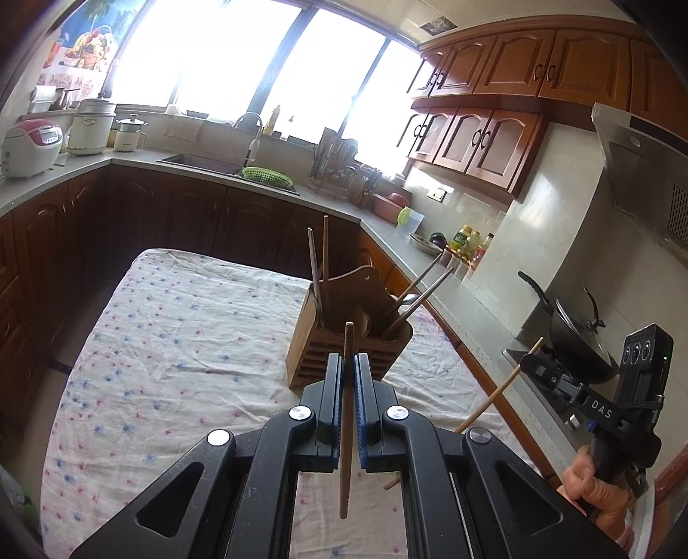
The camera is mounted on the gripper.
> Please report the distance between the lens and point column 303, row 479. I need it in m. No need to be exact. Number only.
0.26
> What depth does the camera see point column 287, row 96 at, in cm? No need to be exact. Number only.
154
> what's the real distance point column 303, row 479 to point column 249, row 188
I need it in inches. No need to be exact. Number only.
50
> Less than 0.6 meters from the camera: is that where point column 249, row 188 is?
No
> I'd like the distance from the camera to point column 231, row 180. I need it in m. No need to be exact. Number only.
1.14
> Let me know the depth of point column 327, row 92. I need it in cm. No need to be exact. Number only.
160
